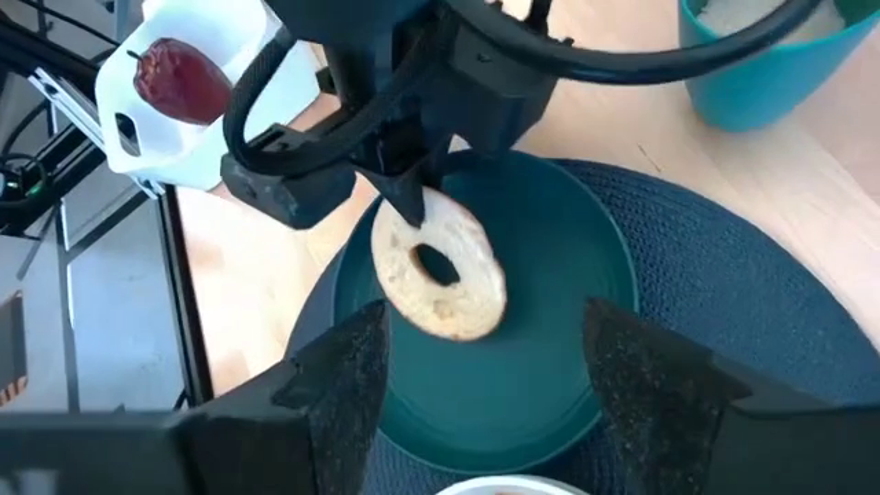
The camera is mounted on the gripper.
- For the red fruit seen at 182,83, the stationary target, which direction must the cup be moved horizontally in the image? Return JSON.
- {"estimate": "left"}
- From the gripper's fingertips, is the teal plate seen at 492,406 farther than 10 cm away in a straight line? Return JSON.
- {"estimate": true}
- right or left: where does the red fruit seen at 182,83 have to go to get to the bagel? Return JSON.
- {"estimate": "right"}
